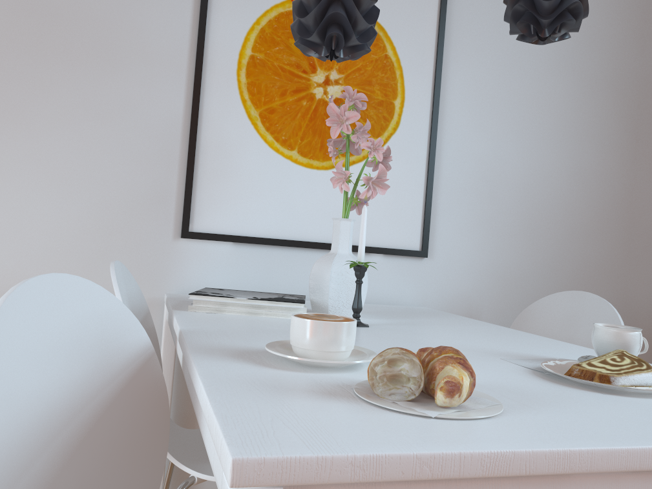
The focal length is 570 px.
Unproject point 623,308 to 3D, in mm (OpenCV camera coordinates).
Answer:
(1114, 239, 2177)

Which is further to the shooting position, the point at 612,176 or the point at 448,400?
the point at 612,176

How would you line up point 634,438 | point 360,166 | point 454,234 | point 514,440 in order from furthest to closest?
point 454,234 → point 360,166 → point 634,438 → point 514,440

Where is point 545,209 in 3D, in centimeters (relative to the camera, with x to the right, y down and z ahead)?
(78, -12, 206)

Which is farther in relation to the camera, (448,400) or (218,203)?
(218,203)

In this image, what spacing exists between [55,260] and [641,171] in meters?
2.06

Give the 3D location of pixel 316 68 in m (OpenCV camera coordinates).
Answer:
(-0.03, -0.55, 1.78)

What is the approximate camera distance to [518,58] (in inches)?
79.5

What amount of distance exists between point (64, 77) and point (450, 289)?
1359 millimetres

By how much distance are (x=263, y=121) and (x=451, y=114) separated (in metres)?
0.65

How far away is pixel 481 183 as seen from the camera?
6.50ft

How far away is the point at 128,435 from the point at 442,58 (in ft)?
5.09

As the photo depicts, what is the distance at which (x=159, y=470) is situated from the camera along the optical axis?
0.90 m

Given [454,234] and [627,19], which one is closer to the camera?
[454,234]

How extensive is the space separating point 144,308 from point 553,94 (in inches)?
62.2

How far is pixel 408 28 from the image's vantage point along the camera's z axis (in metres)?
1.88

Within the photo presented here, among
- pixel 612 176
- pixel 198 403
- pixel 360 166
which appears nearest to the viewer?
pixel 198 403

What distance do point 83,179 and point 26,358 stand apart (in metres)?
1.02

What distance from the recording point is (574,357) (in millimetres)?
1062

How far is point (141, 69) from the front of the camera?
5.35ft

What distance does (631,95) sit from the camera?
217 cm

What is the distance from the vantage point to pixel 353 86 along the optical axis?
1.82m

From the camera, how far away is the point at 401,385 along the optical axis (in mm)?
625
